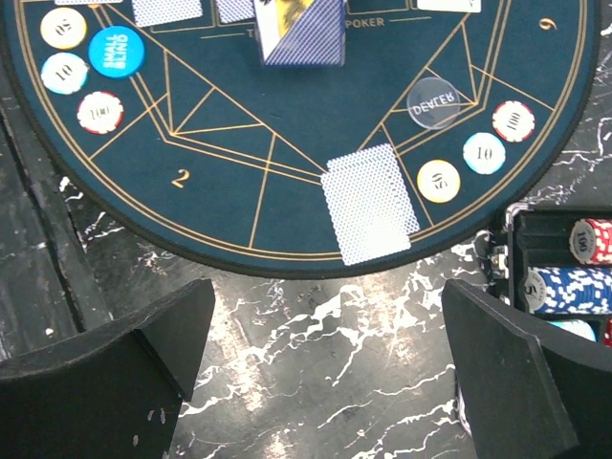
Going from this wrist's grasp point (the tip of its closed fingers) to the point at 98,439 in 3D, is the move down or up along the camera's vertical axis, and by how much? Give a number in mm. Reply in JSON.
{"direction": "down", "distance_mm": 18}

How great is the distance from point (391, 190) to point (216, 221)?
0.533 feet

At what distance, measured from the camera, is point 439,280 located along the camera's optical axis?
0.377 metres

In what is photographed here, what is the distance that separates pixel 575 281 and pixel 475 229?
92 mm

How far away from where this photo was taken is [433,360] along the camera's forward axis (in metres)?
0.369

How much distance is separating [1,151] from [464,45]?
451mm

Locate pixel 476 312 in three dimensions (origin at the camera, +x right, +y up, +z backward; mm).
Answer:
(47, -23, -110)

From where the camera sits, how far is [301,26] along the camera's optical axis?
0.309 m

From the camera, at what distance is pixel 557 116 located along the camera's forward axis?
1.269ft

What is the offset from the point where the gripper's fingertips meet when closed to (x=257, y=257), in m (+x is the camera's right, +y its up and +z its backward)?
(-0.051, -0.005, -0.229)

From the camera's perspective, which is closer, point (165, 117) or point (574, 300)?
point (574, 300)

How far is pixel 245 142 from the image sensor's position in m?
0.389

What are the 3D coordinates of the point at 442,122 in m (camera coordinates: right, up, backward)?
(0.129, 0.101, -0.386)

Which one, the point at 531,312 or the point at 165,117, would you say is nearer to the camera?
the point at 531,312

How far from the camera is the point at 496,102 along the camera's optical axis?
389 mm

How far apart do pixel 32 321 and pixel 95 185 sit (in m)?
0.134

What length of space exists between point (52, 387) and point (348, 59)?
388 millimetres

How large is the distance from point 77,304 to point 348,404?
0.259 meters

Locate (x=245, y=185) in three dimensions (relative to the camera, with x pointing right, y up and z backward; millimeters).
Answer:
(-55, 41, -385)

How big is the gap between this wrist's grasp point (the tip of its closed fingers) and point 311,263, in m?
0.227

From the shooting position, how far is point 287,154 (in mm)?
387

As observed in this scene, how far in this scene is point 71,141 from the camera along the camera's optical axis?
15.44 inches

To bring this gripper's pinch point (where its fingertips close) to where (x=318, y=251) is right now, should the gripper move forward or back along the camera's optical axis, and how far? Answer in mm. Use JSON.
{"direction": "forward", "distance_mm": 228}

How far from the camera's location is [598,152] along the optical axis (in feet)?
1.272
